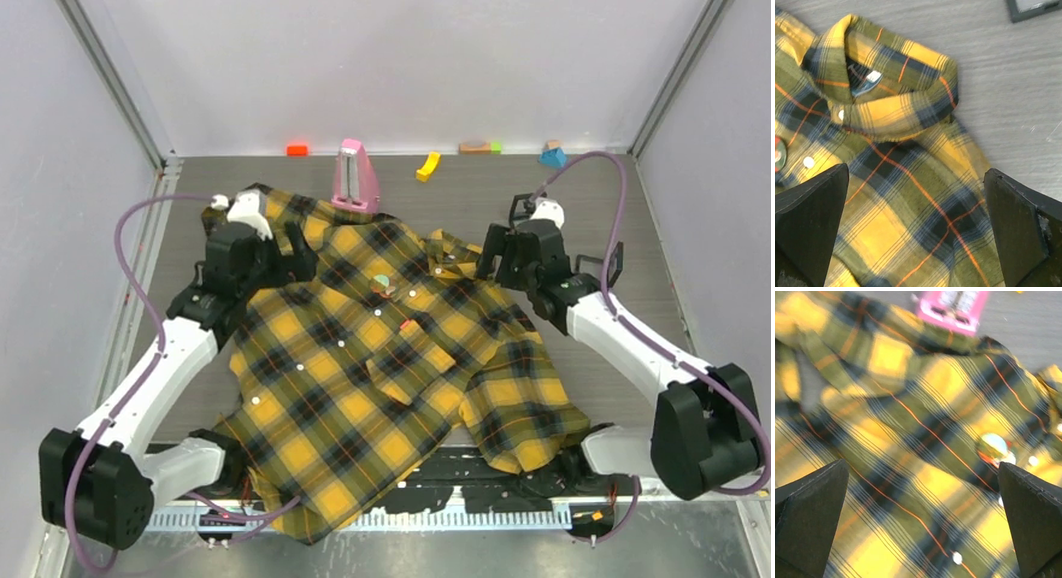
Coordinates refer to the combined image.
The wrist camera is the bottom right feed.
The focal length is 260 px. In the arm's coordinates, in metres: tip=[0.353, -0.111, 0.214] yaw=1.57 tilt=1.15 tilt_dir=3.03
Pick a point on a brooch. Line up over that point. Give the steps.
Brooch: at (994, 447)
Going straight down, the gripper lands at: (887, 487)
Error right in the image ~ 0.152 m
Error up in the image ~ 0.059 m
Image right, in the arm's axes = (cos(yaw), sin(yaw)) = (cos(1.57), sin(1.57)) = (0.001, 1.000)
Image up, in the arm's axes = (-sin(yaw), cos(yaw)) = (-1.000, 0.001)
Move = error right * image right + error up * image up = 0.152 * (0.001, 1.000) + 0.059 * (-1.000, 0.001) = (-0.059, 0.152) m
New position = tip + move = (0.353, -0.111) + (-0.059, 0.152) = (0.294, 0.041) m
Length of the move = sqrt((-0.059)**2 + 0.152**2) = 0.163 m
Lined up before moving (within 0.02 m)? 0.163 >= 0.02, so no
